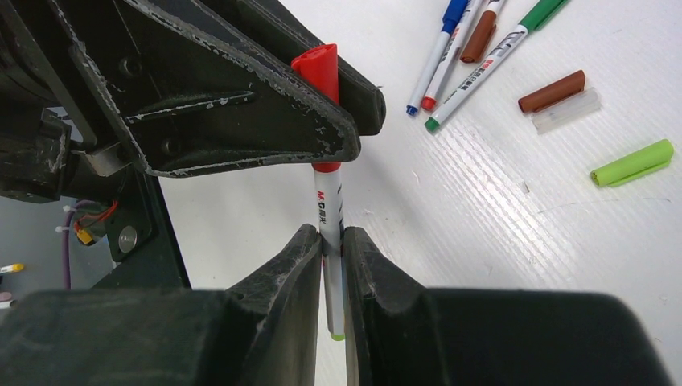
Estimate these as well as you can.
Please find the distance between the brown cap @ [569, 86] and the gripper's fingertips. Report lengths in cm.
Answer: 19.7 cm.
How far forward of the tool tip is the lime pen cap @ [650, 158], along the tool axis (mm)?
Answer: 64 mm.
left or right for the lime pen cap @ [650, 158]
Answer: Right.
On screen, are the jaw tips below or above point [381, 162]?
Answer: Below.
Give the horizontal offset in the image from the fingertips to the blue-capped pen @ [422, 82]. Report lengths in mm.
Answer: 69 mm to the right.
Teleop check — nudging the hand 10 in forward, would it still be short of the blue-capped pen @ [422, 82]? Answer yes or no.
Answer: No.
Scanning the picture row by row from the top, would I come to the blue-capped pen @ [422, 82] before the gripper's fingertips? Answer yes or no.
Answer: Yes.
